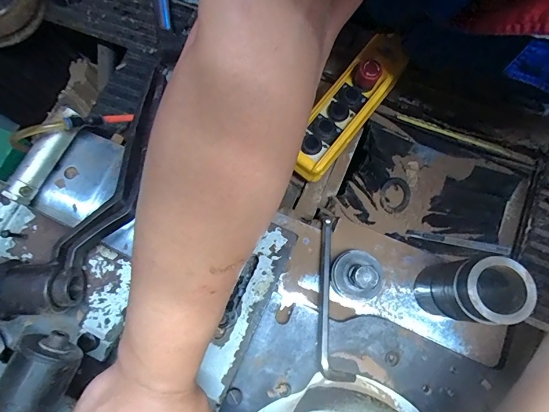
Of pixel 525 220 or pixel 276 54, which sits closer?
pixel 276 54

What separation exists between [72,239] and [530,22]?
43.4 cm

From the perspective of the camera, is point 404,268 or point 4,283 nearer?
point 4,283

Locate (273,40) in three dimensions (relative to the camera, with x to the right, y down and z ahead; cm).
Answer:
(-0.1, -7.0, 14.5)

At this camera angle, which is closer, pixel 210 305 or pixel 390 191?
pixel 210 305

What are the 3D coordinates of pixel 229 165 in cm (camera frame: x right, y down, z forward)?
(-2.2, -2.0, 16.8)

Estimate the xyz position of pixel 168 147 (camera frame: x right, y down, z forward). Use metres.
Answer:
(-0.054, -0.029, 0.174)

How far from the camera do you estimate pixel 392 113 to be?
52.4cm

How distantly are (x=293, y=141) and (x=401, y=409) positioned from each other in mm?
343

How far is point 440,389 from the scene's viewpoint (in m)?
0.361

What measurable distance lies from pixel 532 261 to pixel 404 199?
0.187 metres

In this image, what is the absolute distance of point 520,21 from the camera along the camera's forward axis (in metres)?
0.224

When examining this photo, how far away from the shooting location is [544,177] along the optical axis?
47.5 centimetres

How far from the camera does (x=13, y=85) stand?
62.9 cm

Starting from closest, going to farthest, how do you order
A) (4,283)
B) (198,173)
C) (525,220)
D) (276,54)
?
1. (276,54)
2. (198,173)
3. (4,283)
4. (525,220)

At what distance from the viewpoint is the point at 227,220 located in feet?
0.608

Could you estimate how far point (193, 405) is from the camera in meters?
0.249

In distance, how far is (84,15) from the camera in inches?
22.36

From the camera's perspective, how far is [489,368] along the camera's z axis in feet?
1.197

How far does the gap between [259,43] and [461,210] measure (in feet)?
1.550

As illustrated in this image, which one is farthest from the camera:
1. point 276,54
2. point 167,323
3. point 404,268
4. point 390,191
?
point 390,191

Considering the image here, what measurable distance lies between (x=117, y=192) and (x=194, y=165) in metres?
0.260

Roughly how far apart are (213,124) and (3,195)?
1.216 feet
